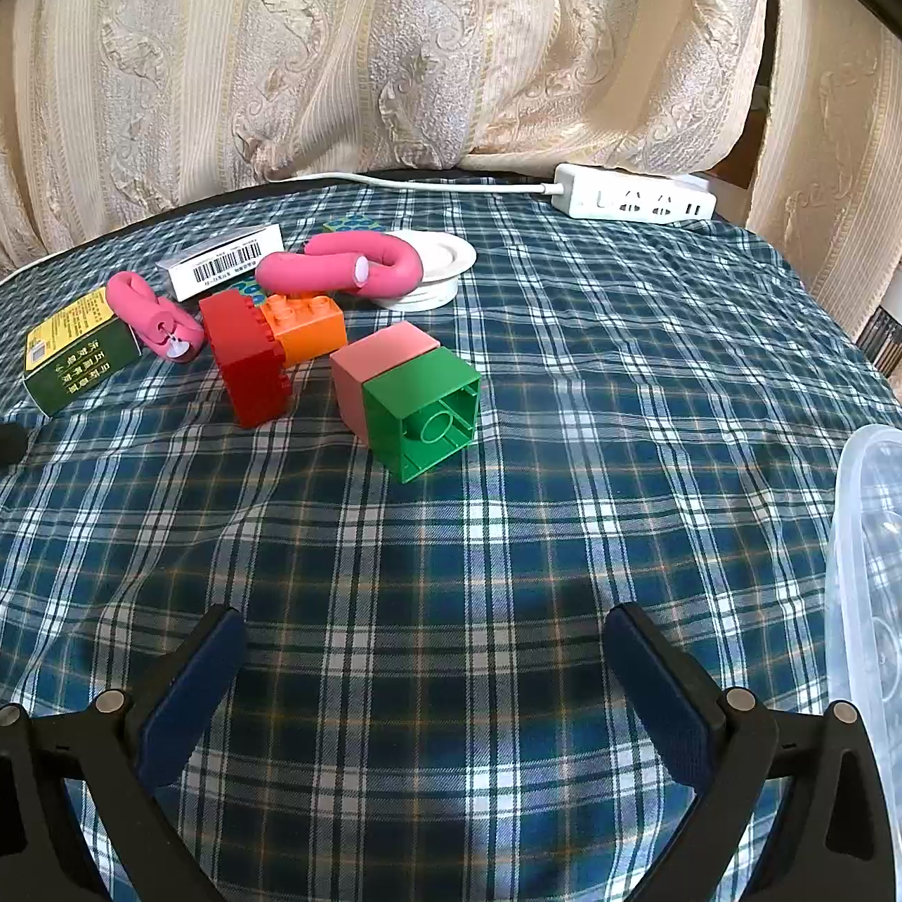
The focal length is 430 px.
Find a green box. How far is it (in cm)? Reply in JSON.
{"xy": [422, 409], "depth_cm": 12.1}
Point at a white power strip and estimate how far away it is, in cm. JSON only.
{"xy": [590, 193], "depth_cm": 27.9}
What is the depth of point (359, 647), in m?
0.110
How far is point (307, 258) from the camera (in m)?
0.165
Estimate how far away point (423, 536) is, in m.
0.130
